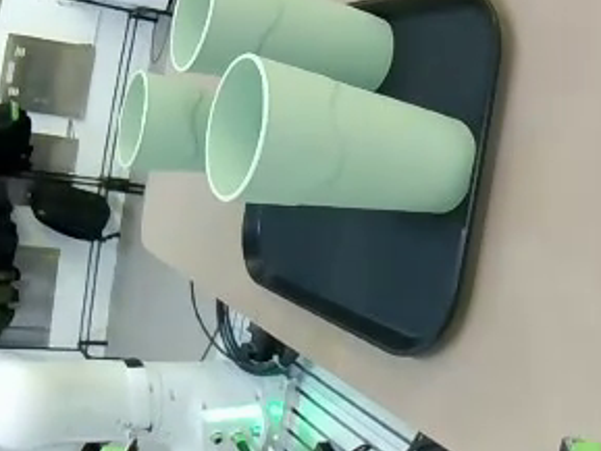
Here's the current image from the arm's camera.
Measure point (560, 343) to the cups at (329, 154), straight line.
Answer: about 16.8 cm
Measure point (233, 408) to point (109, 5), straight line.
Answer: about 361.9 cm
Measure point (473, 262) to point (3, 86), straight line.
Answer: about 400.1 cm
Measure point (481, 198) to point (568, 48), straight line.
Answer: about 11.2 cm
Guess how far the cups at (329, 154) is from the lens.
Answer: about 42.3 cm
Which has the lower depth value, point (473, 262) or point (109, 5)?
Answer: point (473, 262)
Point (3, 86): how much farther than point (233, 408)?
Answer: about 299.3 cm
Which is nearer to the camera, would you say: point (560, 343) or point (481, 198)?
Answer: point (560, 343)
